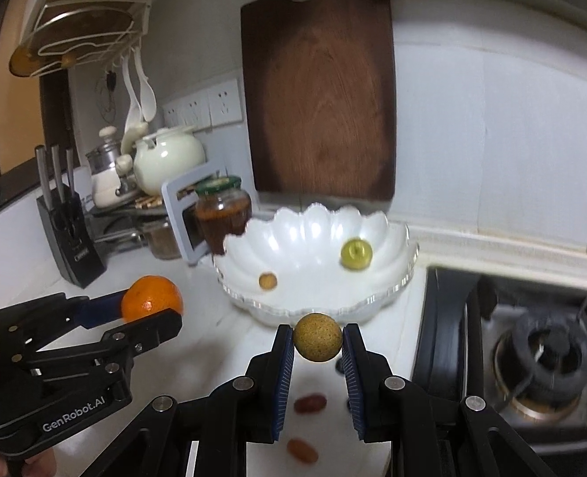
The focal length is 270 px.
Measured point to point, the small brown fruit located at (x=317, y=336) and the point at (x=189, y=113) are 0.61 meters apart.
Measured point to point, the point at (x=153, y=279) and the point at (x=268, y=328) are 0.20 meters apart.
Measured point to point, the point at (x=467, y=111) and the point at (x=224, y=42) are 0.47 meters apart.
